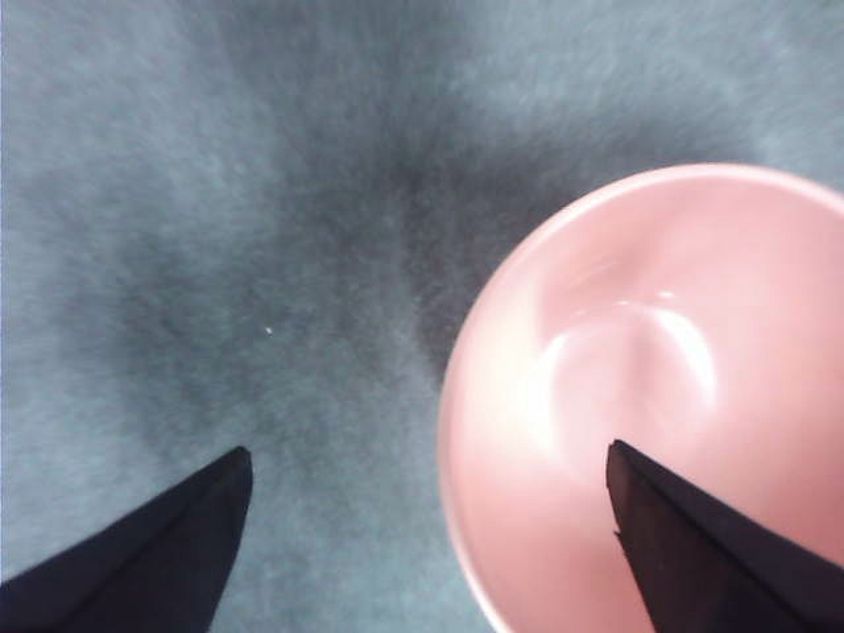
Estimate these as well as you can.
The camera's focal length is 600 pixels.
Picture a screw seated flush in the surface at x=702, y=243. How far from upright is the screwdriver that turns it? about 67°
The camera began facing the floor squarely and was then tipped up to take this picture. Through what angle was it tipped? about 3°
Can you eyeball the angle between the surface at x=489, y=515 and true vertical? about 28°
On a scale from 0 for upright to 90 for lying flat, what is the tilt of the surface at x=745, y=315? about 37°
